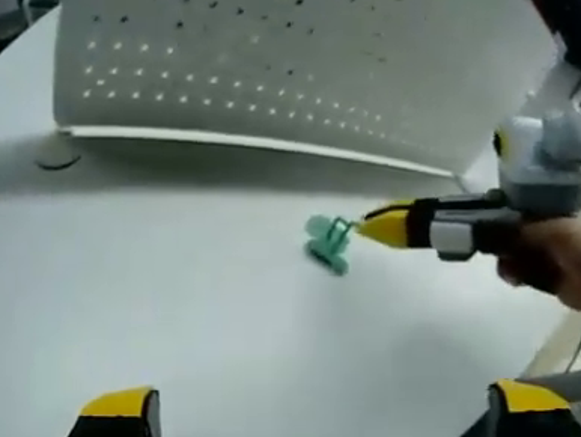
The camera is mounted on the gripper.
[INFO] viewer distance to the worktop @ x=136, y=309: 19.6 cm
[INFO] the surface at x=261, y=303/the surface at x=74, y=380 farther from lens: the surface at x=261, y=303
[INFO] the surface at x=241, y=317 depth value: 22.4 cm
